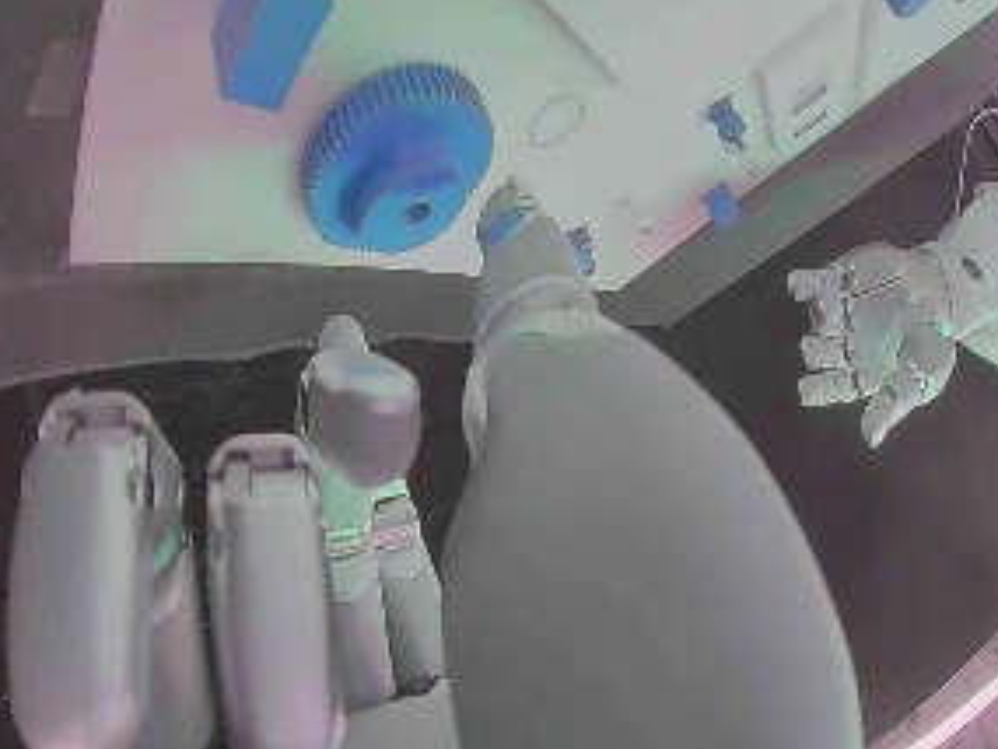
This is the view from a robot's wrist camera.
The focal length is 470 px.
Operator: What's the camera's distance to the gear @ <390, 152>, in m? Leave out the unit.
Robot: 0.124
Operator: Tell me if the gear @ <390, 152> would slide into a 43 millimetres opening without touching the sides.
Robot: No
